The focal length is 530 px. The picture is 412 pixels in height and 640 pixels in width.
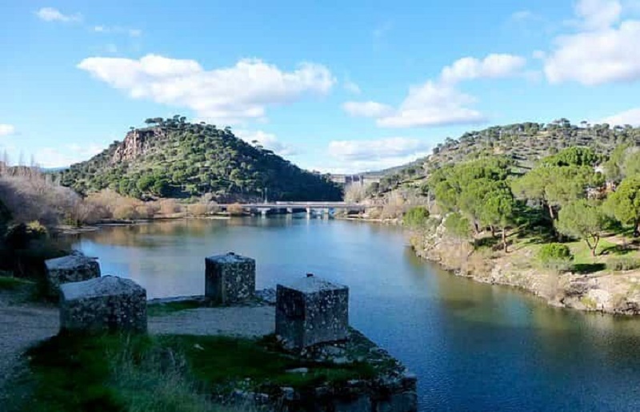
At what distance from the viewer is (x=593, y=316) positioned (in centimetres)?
2495

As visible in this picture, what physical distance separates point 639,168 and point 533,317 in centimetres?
2055

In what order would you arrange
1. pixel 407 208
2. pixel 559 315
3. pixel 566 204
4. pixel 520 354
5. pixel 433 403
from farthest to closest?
1. pixel 407 208
2. pixel 566 204
3. pixel 559 315
4. pixel 520 354
5. pixel 433 403

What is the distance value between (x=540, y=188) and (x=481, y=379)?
2471cm

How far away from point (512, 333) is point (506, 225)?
17184mm

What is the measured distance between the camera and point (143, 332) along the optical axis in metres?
11.4

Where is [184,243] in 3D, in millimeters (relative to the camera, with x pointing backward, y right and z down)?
(-48219, -12263, 3364)

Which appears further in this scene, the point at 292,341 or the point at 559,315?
the point at 559,315

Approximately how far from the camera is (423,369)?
1762cm

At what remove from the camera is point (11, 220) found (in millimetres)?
30016

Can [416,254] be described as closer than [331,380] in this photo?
No

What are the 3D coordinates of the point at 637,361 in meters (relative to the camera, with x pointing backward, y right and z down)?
(-18.72, 11.14, 5.46)

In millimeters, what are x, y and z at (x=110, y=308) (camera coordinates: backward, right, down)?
(-10938, -4308, 2092)

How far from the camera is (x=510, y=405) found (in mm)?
15414

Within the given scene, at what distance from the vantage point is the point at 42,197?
43688 mm

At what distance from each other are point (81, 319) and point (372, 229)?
194 ft

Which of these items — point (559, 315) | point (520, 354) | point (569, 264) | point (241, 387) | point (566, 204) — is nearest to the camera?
point (241, 387)

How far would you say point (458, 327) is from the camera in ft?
74.1

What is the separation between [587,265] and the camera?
29516mm

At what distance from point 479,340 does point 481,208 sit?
60.7 ft

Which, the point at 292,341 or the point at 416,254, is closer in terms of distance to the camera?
the point at 292,341

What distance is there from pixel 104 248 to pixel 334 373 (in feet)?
125

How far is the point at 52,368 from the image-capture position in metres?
8.64
